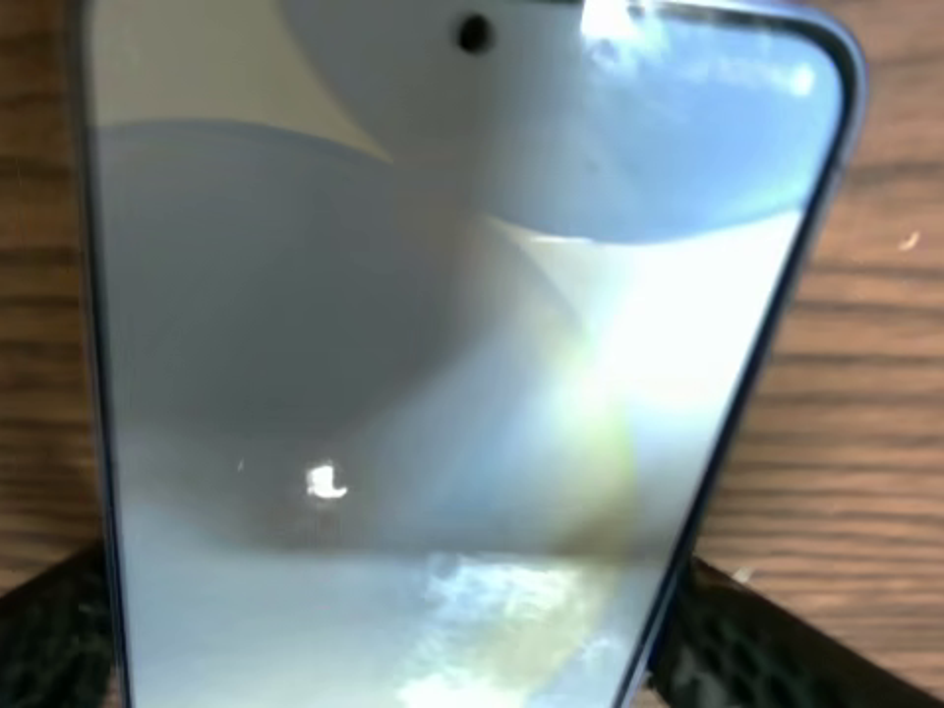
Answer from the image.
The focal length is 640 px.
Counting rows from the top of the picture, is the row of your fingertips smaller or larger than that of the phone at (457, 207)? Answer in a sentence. The row number is larger for the fingertips.
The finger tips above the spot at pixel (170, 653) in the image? Yes.
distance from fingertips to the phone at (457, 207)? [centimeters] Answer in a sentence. Measured from the fingertips, the phone at (457, 207) is 5.8 cm away.
